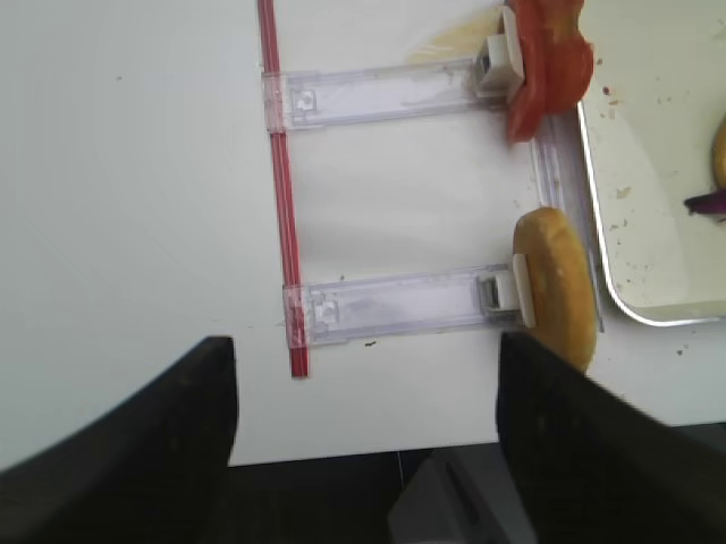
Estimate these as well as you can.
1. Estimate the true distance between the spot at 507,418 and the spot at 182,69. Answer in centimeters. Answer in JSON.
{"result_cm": 32.5}
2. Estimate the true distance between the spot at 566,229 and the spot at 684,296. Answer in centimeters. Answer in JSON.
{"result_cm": 13.1}
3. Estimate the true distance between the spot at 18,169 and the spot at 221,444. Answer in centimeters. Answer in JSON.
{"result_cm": 32.7}
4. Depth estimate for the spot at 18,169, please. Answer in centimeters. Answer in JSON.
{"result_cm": 35.8}
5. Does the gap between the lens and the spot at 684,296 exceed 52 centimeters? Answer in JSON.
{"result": false}
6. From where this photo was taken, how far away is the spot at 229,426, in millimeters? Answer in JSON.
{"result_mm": 113}
